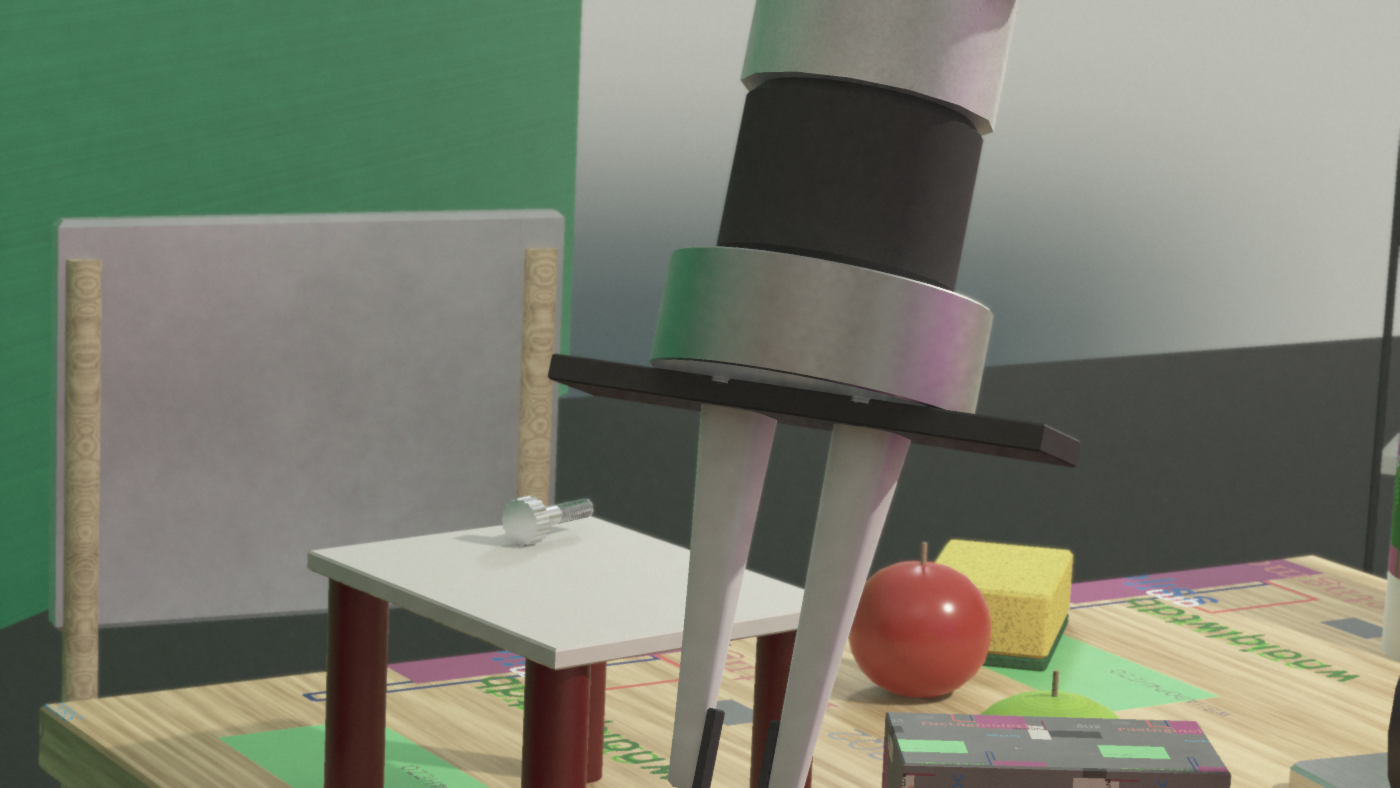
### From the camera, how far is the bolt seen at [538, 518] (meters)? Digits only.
1.36

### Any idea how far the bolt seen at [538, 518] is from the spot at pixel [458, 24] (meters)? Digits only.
4.54

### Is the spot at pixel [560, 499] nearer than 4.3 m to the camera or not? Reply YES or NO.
NO

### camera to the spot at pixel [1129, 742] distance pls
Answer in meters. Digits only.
1.25

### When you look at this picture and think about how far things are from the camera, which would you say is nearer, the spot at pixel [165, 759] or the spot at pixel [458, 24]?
spot at pixel [165, 759]

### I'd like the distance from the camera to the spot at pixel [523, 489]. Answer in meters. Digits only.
2.84

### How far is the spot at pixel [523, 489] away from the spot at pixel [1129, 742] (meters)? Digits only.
1.62

